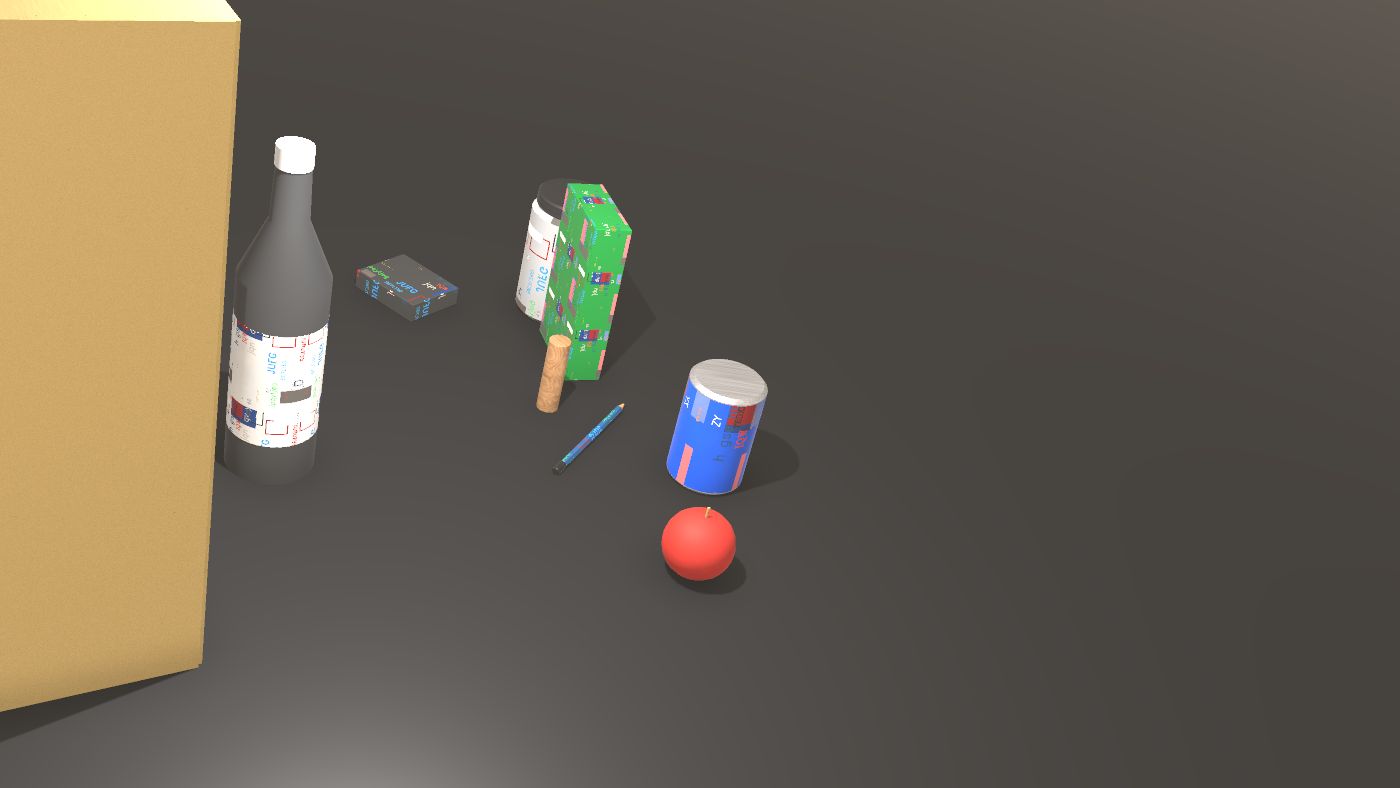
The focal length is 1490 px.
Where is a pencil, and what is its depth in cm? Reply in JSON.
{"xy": [587, 440], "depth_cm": 141.9}
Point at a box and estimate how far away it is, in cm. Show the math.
Pixel: (406, 287)
Edges: (371, 265), (441, 309)
Size in the image = sqrt((441 - 371)**2 + (309 - 265)**2) = 83 px
True size ~ 9.0 cm
Distance = focal length * true size / size in the image = 1490 * 9.0 / 83 = 161.6 cm
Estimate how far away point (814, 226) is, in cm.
194.8
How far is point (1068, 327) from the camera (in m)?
1.868
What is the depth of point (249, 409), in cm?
123.2
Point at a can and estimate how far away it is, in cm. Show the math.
Pixel: (716, 426)
Edges: (697, 492), (734, 361)
Size in the image = sqrt((734 - 697)**2 + (492 - 361)**2) = 136 px
True size ~ 12.7 cm
Distance = focal length * true size / size in the image = 1490 * 12.7 / 136 = 139.1 cm
